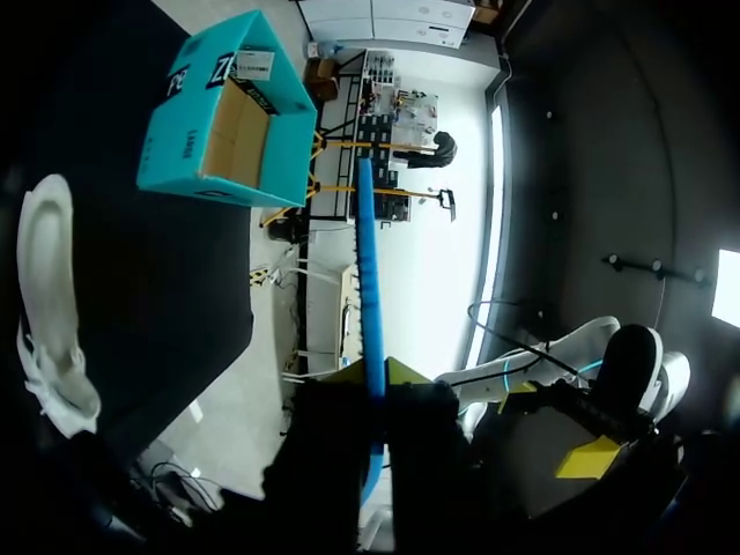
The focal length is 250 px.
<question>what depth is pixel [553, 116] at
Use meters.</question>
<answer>2.27</answer>
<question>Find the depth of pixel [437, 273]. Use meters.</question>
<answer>3.13</answer>
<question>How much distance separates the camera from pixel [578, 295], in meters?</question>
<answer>2.15</answer>
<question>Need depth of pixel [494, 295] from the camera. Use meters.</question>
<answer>2.85</answer>
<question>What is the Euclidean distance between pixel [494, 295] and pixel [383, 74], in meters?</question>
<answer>3.31</answer>
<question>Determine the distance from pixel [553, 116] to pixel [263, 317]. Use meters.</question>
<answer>4.59</answer>
